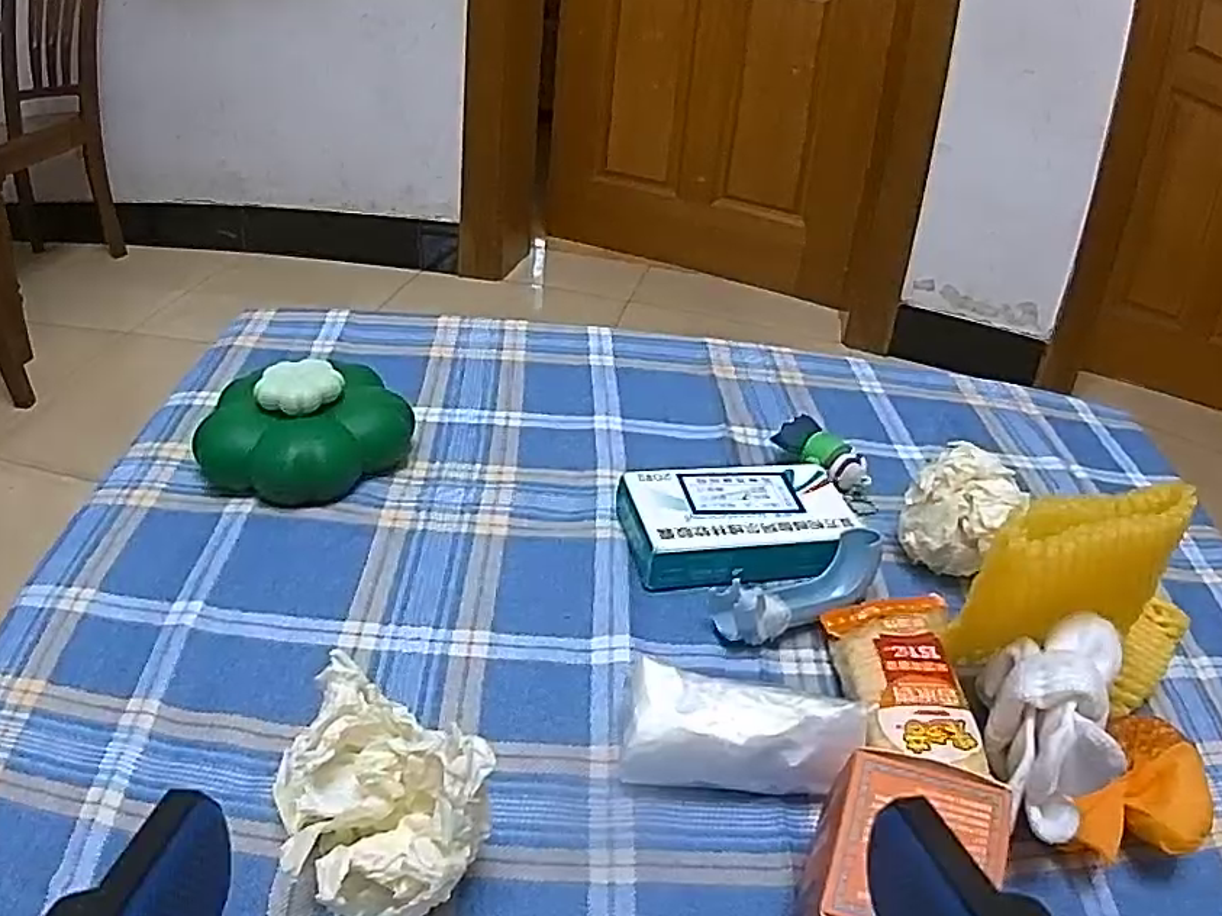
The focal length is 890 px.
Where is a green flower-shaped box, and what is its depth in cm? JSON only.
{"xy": [286, 460], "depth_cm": 34.4}
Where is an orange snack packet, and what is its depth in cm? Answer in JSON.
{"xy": [890, 655], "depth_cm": 27.9}
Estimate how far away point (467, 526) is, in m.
0.35
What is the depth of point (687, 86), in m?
1.83
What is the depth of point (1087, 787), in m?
0.22
